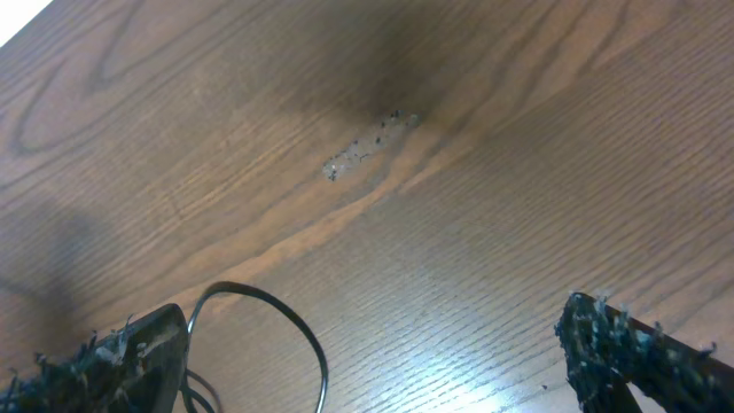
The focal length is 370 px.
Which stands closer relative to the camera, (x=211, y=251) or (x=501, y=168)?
(x=501, y=168)

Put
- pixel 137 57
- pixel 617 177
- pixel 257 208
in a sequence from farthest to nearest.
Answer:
pixel 137 57, pixel 257 208, pixel 617 177

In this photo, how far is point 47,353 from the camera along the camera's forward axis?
0.338 meters

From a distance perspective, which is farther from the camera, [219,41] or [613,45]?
[219,41]

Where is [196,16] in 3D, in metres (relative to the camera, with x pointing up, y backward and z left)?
(0.167, -0.327, 0.148)

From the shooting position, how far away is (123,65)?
341mm

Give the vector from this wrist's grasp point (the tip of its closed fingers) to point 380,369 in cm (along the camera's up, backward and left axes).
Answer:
(-8.5, -17.5, -1.2)

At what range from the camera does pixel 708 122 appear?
23.5 centimetres

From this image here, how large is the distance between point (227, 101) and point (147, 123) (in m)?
0.082

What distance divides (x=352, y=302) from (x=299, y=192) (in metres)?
0.094

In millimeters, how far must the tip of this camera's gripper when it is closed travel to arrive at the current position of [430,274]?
179

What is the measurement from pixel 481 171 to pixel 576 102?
0.079 metres

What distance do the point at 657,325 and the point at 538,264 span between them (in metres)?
0.079

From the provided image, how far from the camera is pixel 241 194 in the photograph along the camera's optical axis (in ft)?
1.001

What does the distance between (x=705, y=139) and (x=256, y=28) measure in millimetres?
336

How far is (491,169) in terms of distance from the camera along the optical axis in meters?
0.263

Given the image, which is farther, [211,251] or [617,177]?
[211,251]

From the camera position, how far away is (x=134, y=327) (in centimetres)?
7.9

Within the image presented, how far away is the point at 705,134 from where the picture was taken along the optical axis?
23.5 cm

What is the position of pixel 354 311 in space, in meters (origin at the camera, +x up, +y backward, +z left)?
(-0.079, -0.277, 0.006)

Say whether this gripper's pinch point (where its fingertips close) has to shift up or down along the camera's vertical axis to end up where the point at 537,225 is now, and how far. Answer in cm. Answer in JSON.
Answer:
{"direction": "up", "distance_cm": 2.1}

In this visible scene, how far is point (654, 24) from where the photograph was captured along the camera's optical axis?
24.6 centimetres

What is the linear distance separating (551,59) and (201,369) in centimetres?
35.8

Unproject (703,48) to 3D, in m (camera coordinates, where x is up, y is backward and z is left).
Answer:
(0.101, -0.238, -0.220)

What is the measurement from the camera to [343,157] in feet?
0.945

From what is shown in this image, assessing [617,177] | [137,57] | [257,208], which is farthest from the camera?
[137,57]

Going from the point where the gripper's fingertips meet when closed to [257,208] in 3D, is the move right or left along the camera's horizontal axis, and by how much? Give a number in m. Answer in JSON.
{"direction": "left", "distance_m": 0.086}
